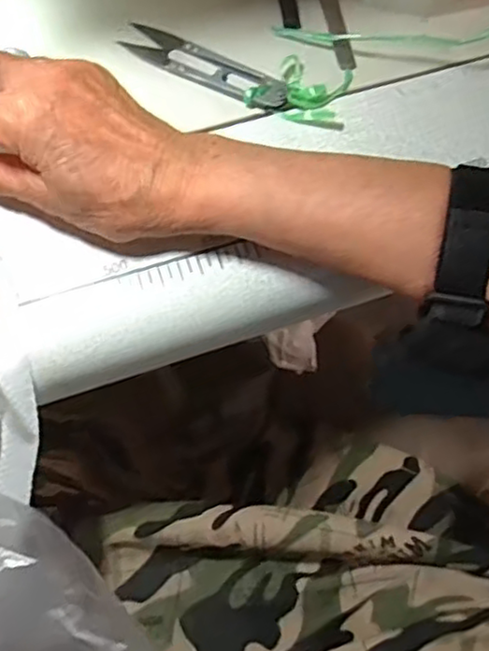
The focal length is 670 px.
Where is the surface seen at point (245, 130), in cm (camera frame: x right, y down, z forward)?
(0.0, -10.7, 35.5)

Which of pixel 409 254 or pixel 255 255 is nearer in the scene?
pixel 409 254

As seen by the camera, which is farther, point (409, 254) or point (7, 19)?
point (7, 19)

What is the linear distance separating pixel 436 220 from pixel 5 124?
0.188m

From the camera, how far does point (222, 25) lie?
0.377 meters

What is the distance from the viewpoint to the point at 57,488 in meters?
0.535

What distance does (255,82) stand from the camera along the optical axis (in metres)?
0.360

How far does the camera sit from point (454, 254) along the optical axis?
28.6 centimetres

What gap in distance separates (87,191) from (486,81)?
0.235m

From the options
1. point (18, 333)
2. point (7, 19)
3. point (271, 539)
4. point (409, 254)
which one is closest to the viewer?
point (409, 254)

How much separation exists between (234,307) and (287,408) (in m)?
0.275

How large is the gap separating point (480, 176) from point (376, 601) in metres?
0.278

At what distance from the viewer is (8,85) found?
284mm

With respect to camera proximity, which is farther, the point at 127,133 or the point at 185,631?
the point at 185,631

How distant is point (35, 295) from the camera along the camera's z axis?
32.3 cm

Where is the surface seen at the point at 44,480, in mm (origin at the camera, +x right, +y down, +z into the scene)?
(-154, 116, 538)

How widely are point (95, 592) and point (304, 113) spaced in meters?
0.256

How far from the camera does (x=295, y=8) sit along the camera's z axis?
37.2 centimetres

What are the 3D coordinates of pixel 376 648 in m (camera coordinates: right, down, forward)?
(0.072, 0.173, 0.398)

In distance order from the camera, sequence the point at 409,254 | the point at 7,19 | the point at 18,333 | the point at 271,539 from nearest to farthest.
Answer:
the point at 409,254
the point at 18,333
the point at 7,19
the point at 271,539

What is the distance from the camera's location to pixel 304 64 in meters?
0.365

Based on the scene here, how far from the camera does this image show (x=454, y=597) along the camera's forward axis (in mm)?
432

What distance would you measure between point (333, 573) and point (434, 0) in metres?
0.370
